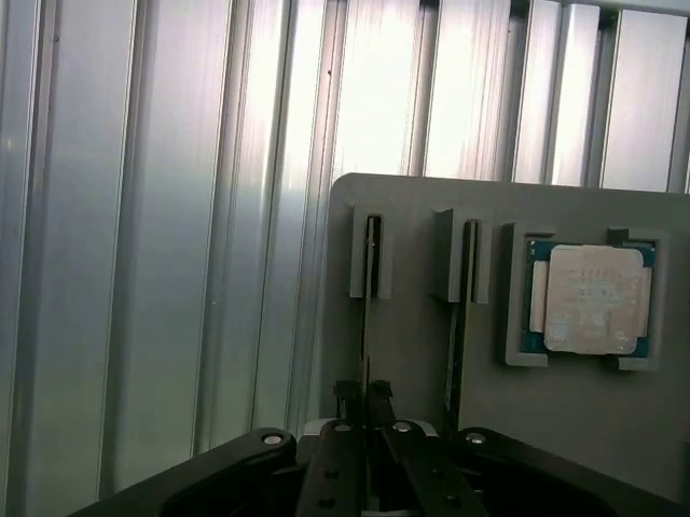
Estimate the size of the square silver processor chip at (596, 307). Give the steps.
Real size ≈ 4.4 cm
Edge pixels: (592, 355), (602, 245)
Apparent size = √((602 - 592)² + (355 - 245)²) = 110 px
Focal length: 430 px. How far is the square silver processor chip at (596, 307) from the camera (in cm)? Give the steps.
Depth = focal length × real size / apparent size = 430 × 4.4 / 110 = 17.2 cm
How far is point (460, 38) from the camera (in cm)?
18.4
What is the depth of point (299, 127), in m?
0.183
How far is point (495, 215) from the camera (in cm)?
17.6
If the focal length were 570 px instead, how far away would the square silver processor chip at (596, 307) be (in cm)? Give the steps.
Depth = focal length × real size / apparent size = 570 × 4.4 / 110 = 22.8 cm
